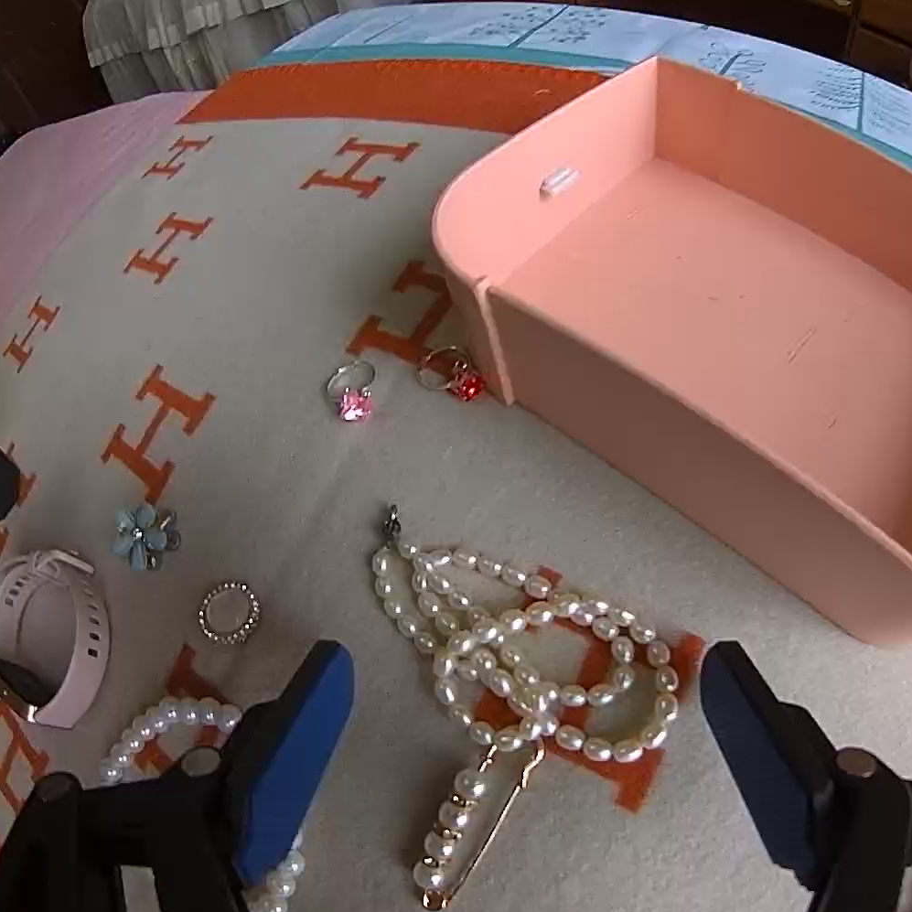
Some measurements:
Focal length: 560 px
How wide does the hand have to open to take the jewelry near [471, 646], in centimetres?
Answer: To grasp the jewelry near [471, 646], the gripper must open about 4.3 centimetres.
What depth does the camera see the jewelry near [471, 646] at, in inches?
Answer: The camera is separated from the jewelry near [471, 646] by 5.2 inches.
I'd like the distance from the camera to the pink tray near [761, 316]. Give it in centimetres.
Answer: Measured from the camera, the pink tray near [761, 316] is 15.7 centimetres away.
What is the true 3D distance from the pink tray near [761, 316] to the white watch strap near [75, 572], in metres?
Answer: A straight line from the pink tray near [761, 316] to the white watch strap near [75, 572] would be 0.244 metres long.
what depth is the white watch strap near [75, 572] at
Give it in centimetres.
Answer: The range from the camera to the white watch strap near [75, 572] is 14.6 centimetres.
